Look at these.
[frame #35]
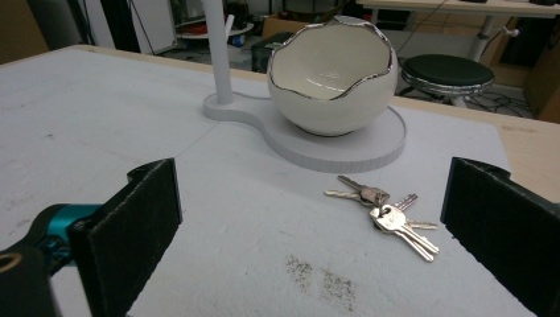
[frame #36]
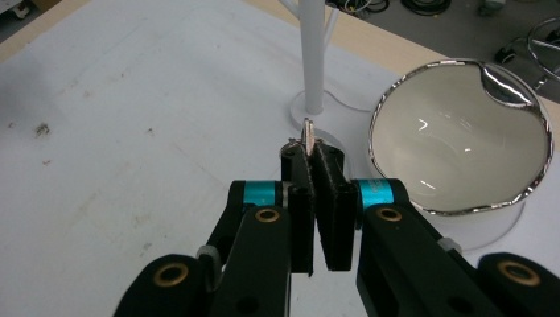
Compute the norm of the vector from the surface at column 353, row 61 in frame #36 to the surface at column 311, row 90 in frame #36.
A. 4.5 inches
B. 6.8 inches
A
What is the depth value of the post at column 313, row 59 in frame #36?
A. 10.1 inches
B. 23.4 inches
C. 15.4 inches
A
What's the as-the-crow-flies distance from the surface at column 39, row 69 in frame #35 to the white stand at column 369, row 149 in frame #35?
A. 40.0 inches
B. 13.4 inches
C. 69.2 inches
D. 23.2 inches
D
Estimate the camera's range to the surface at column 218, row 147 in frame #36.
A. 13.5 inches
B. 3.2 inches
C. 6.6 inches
A
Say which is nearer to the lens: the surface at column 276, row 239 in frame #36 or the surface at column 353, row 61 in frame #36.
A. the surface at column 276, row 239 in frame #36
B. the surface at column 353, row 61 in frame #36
A
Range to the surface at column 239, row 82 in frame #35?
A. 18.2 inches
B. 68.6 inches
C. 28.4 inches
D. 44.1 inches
A
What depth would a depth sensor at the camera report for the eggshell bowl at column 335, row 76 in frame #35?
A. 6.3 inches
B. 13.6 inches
B
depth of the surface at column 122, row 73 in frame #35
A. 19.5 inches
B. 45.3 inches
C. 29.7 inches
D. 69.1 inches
A
